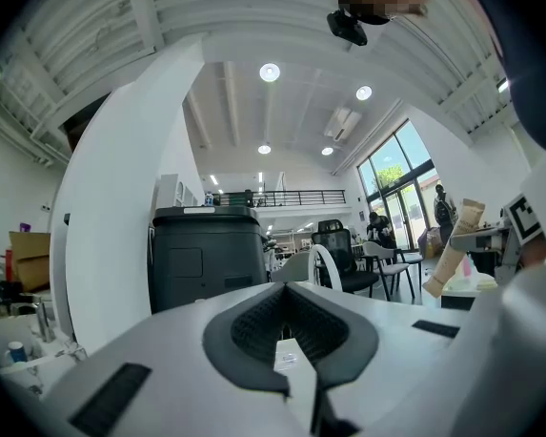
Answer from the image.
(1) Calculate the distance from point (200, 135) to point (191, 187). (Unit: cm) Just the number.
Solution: 427.2
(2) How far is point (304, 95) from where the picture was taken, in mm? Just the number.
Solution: 3880
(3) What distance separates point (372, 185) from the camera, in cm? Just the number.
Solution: 522.2
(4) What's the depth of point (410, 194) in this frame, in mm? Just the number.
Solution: 3633
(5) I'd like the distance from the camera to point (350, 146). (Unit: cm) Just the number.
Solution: 525.3
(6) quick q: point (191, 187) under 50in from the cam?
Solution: no
